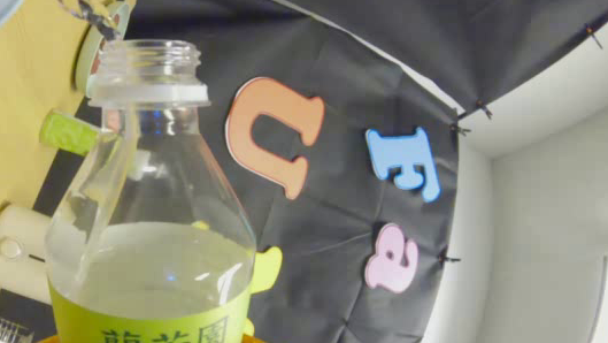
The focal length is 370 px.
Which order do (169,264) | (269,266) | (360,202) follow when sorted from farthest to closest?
(360,202) → (269,266) → (169,264)

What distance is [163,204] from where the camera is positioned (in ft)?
0.286

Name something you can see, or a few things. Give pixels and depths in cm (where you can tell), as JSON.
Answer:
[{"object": "clear bottle", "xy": [151, 272]}, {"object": "green cap", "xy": [68, 131], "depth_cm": 44.9}, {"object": "cream cylinder", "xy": [16, 249]}]

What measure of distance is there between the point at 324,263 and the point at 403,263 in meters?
0.365

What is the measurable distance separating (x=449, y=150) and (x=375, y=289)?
29.58 inches

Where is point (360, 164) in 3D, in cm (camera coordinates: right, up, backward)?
(18.7, 2.8, -119.6)

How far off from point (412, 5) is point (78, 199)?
4.175ft

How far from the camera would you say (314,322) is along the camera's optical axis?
1.024 meters

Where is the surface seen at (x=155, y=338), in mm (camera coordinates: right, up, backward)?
(-34, -49, -80)

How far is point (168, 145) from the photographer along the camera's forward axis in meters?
0.093

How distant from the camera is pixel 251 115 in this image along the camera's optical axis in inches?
38.95

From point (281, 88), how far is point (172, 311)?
1.028 meters

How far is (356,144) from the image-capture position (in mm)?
1199

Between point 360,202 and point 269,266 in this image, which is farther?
point 360,202

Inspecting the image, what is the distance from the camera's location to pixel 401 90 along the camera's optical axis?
139.2 centimetres

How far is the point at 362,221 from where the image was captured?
1.173 m

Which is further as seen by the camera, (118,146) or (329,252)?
(329,252)

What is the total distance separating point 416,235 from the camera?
4.340 ft
